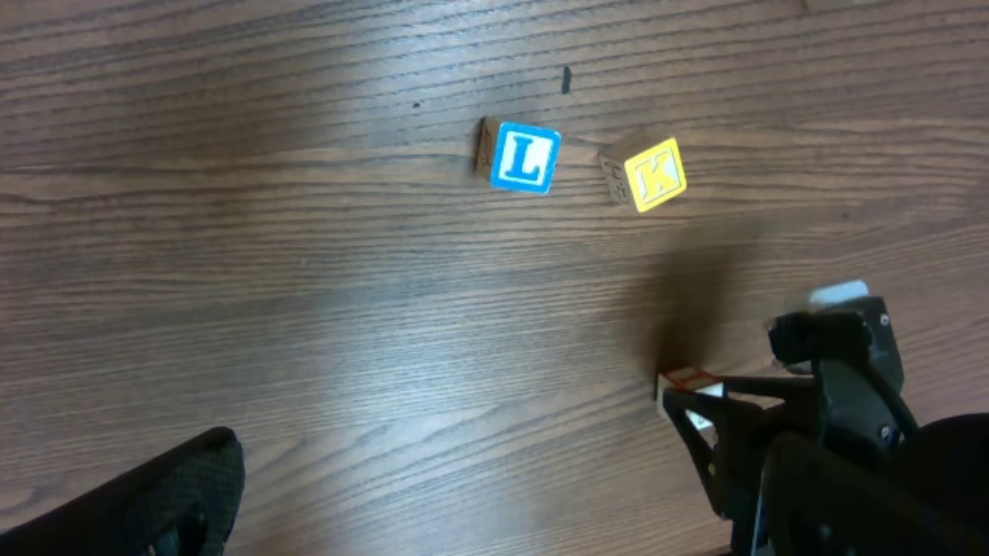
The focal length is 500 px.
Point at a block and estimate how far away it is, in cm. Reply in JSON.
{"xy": [519, 147], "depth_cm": 23.2}
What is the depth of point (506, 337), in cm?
30.4
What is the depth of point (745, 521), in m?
0.242
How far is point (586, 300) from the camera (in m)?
0.309
